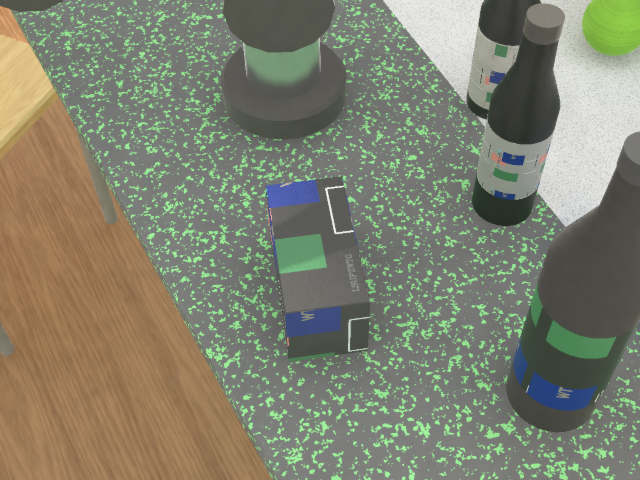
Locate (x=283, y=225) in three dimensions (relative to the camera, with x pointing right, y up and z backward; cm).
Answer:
(-3.2, 1.3, -77.7)

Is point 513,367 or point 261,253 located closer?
point 513,367

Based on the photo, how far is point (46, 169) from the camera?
2.150m

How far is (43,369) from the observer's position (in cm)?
182.2

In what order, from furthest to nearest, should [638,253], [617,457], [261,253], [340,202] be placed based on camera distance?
[261,253] > [340,202] > [617,457] > [638,253]

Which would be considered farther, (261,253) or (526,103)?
(261,253)

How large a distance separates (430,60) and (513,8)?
17.6 centimetres

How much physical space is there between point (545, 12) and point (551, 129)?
112mm

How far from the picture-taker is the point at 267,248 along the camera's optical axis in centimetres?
86.1

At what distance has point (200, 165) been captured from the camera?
0.927 metres

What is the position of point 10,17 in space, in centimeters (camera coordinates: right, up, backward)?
(-85.9, 61.8, -249.3)

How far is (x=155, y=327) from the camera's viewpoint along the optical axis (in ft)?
6.163

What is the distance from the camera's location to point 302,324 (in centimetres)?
74.0

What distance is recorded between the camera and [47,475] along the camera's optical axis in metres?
1.685

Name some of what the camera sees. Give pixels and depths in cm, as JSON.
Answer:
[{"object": "bottle", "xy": [520, 123], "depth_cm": 76.4}]

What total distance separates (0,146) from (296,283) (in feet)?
3.321

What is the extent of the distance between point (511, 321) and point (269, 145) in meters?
0.314

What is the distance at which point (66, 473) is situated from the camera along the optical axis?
1687mm
